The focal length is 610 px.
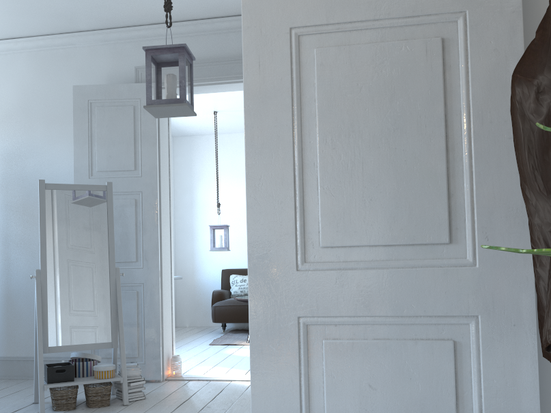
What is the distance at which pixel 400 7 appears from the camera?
1503 millimetres

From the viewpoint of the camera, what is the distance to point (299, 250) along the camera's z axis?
1.49 m

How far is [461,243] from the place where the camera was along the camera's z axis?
56.7 inches

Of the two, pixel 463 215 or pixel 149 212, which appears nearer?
pixel 463 215

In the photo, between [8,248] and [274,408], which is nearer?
[274,408]

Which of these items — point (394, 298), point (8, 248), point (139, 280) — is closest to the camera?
point (394, 298)

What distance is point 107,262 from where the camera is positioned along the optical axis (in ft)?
13.3

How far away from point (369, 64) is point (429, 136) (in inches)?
9.0

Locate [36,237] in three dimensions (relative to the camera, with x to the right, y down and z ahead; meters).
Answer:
(-1.98, 0.25, 4.92)

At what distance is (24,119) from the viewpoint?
16.5ft

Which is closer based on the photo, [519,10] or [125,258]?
[519,10]

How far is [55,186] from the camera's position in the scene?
158 inches

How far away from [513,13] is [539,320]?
2.40 feet

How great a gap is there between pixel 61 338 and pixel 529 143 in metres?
3.41

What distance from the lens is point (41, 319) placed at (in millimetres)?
3795

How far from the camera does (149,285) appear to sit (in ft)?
15.2

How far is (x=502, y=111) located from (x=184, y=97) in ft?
6.36

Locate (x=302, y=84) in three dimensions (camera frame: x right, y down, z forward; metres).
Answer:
(0.07, -0.30, 1.53)

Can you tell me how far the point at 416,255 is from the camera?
1.45m

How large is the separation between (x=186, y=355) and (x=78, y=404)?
214 cm

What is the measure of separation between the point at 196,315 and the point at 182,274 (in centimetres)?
63

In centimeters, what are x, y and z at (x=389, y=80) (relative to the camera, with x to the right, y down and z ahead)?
(27, -30, 149)

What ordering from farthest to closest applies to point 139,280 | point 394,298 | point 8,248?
point 8,248 → point 139,280 → point 394,298
